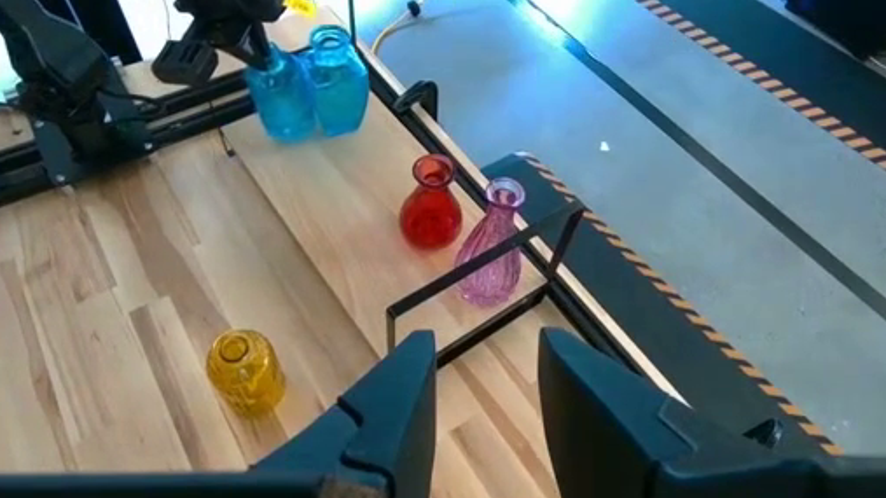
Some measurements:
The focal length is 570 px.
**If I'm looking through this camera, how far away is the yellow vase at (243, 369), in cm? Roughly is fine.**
Around 49 centimeters.

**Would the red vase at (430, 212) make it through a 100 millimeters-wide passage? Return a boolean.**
True

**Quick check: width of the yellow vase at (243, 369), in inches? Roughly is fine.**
About 2 inches across.

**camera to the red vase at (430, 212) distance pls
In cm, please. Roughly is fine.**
Estimated at 58 centimeters.

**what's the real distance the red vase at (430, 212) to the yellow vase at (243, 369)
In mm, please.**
Around 235 millimeters.

